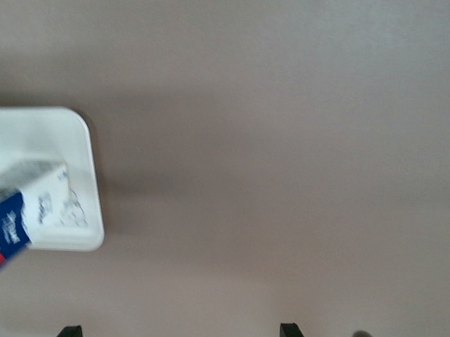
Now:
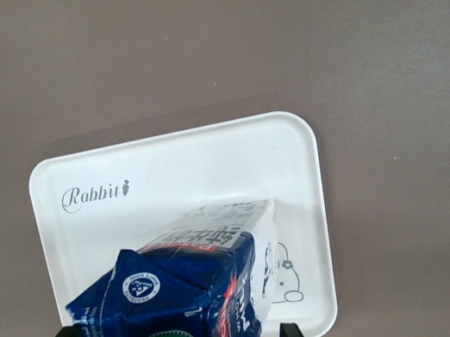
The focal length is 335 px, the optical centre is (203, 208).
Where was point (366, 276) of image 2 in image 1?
[123, 216]
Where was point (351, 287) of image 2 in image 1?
[115, 221]
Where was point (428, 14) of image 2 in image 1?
[158, 65]
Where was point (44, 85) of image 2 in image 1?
out of view
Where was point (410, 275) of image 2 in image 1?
[147, 219]
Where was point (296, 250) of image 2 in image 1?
[82, 196]
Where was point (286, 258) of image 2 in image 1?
[76, 200]
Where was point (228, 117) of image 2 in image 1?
[38, 104]
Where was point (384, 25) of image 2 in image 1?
[133, 65]
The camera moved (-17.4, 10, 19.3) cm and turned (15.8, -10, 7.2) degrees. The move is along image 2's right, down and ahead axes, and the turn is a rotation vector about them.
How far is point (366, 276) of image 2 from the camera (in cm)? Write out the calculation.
Match in image 1: (123, 216)
Lens distortion: small
Without the rotation = (123, 216) rotated by (-15.8, 10, -7.2) degrees = (188, 317)
Shift in x = 188 - 366 = -178 px
Pixels from centre = 188 - 203 = -15 px
Depth = (focal length × move right - pixels from centre × move ahead) / shift = (335 × (-17.4) - (-15) × 19.3) / (-178) = (-5829 - (-289.5)) / (-178) = -5539.5 / (-178) = 31.1 cm
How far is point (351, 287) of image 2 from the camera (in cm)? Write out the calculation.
Match in image 1: (115, 221)
Lens distortion: small
Without the rotation = (115, 221) rotated by (-15.8, 10, -7.2) degrees = (181, 323)
Shift in x = 181 - 351 = -170 px
Pixels from centre = 181 - 203 = -22 px
Depth = (focal length × move right - pixels from centre × move ahead) / shift = (335 × (-17.4) - (-22) × 19.3) / (-170) = (-5829 - (-424.6)) / (-170) = -5404.4 / (-170) = 31.8 cm
